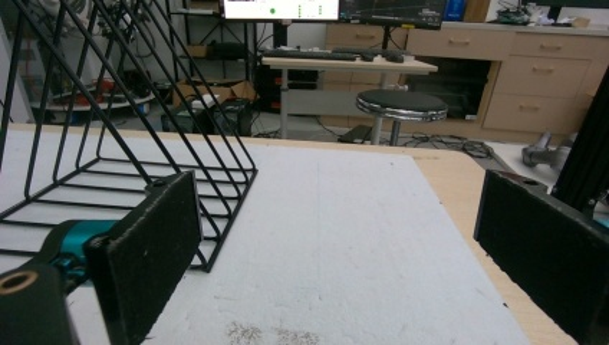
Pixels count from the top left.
Pixel (388,107) and pixel (427,132): which of them is farther from the lens?
Pixel (427,132)

Could you estimate how much farther pixel (536,132) is from the camera than pixel (259,194) (m)?
About 2.11 m

Compute the depth of pixel (94,308) in camera coordinates. I need it in m.
About 0.18 m

Estimate depth: pixel (407,40). I need it in m.
About 2.25 m

How far from pixel (94,308) is pixel (427,132) (m)?
About 2.68 m

please estimate depth for pixel (421,59)
I need it in m.
About 2.36 m

How far is pixel (536,132) away from pixel (421,59) (m)?
About 1.08 m

